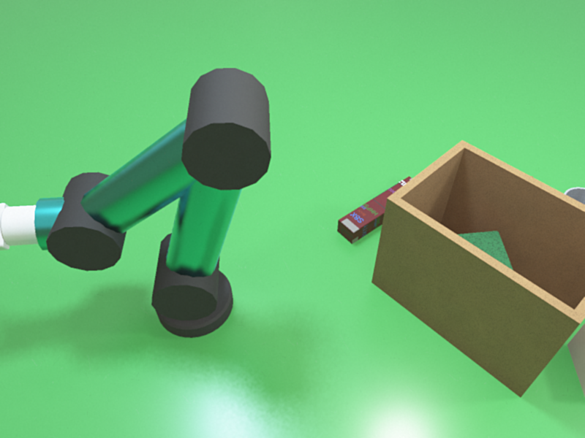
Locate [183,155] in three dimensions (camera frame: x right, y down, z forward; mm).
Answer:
(-122, -72, 563)

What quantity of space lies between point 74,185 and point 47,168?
1.529 ft

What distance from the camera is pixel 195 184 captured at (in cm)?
63.2

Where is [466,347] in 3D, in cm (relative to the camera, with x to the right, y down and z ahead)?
(28.1, 20.8, 80.5)

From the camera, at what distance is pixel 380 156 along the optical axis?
115.6cm

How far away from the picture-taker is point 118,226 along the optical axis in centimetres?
70.1

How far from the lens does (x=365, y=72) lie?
55.12 inches

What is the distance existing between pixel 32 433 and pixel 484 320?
0.689 metres

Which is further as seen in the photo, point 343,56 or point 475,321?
point 343,56

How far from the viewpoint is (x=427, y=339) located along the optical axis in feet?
2.749

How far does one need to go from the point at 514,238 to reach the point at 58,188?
3.048ft

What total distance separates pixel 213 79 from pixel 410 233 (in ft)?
1.217

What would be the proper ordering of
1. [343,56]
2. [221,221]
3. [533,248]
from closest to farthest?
[221,221] < [533,248] < [343,56]

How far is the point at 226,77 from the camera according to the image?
1.950 feet

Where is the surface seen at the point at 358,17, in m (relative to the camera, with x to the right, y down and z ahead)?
(0.216, -0.659, 1.627)

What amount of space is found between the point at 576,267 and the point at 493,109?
603mm

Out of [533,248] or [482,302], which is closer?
[482,302]

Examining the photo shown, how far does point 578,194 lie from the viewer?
37.57 inches

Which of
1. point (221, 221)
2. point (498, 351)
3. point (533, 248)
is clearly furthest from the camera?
point (533, 248)

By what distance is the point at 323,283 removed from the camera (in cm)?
91.7

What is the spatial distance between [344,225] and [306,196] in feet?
0.449

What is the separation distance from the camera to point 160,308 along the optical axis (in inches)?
31.08
